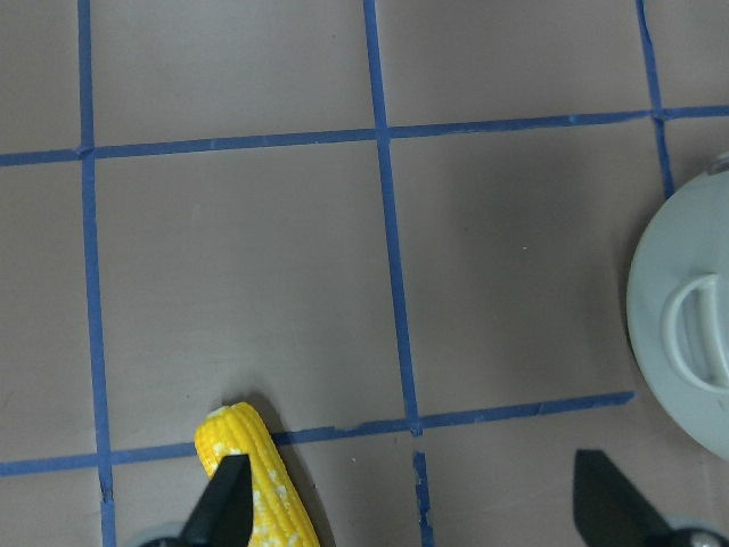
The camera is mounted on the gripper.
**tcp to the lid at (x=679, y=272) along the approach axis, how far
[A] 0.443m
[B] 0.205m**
B

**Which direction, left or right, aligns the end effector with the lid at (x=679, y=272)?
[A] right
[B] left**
A

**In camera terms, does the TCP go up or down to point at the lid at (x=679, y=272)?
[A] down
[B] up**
B

